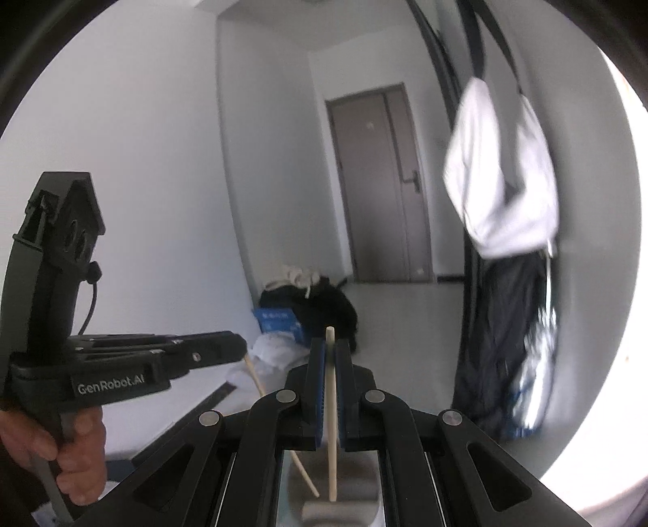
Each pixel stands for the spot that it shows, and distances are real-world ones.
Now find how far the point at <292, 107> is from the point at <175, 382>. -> 218 centimeters
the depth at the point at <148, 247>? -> 84 centimeters
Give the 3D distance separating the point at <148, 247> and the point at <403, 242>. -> 215 centimeters
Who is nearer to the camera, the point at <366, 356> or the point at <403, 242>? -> the point at <366, 356>
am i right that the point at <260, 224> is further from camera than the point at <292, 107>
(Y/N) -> N
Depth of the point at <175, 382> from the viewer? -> 92 centimeters
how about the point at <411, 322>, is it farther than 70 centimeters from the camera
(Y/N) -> Y
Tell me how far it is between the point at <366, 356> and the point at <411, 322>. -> 48 centimeters
